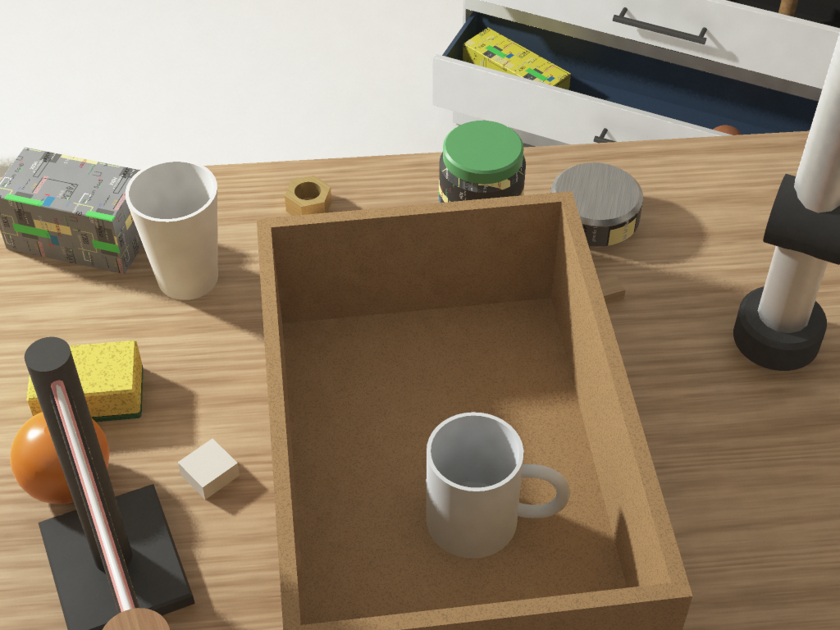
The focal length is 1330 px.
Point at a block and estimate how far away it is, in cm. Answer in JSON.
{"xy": [208, 468], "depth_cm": 103.9}
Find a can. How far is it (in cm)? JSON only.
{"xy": [603, 201], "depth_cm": 121.4}
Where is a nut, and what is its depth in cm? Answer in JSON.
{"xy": [305, 191], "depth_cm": 126.2}
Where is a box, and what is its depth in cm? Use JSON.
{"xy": [69, 210], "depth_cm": 115.9}
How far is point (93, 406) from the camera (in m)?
1.07
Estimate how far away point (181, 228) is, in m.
1.10
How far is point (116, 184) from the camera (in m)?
1.18
